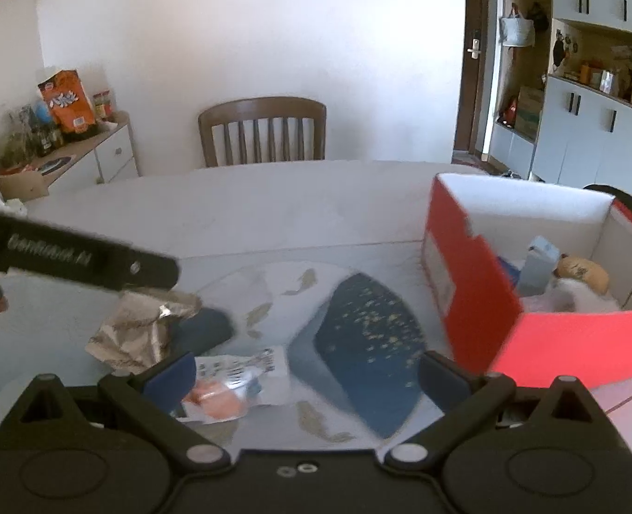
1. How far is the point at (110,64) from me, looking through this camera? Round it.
0.97 m
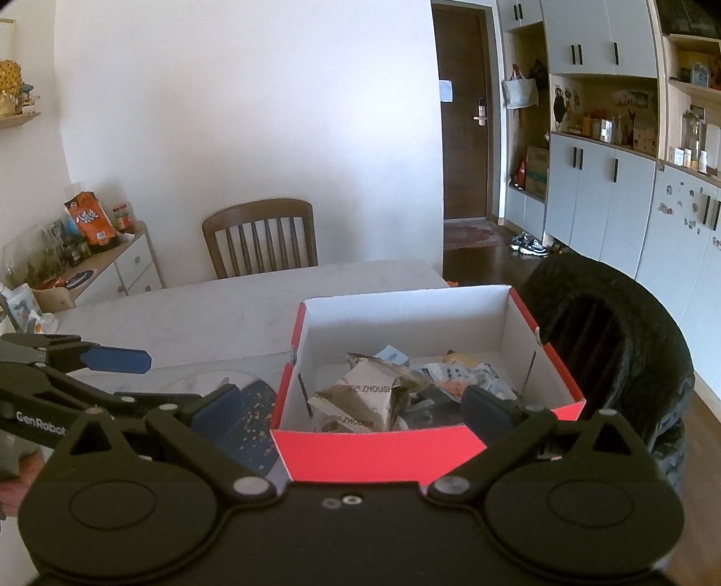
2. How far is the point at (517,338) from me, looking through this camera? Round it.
0.40 m
